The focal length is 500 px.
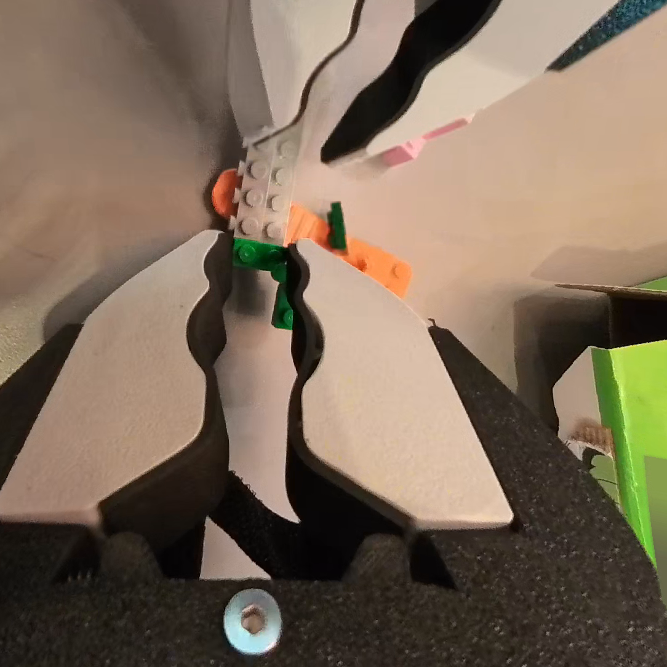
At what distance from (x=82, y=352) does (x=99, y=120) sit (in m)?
0.080

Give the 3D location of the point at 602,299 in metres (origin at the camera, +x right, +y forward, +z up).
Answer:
(0.115, 0.239, 0.017)

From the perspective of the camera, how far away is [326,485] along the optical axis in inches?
2.81

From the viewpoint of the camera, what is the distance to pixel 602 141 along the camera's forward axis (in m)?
0.231

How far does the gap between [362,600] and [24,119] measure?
135 mm

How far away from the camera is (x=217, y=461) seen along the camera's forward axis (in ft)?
0.249

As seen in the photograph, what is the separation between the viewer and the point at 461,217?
0.640ft

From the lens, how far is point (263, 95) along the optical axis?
0.340ft

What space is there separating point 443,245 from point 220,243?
102mm

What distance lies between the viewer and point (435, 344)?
95 mm

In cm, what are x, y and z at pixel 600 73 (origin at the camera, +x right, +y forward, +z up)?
(11.5, 22.7, 11.6)

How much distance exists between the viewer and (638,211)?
0.246 m

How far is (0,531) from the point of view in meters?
0.058

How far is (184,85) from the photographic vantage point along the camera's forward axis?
0.137 metres

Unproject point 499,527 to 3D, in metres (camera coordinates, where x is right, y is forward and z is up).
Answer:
(0.020, 0.069, -0.024)
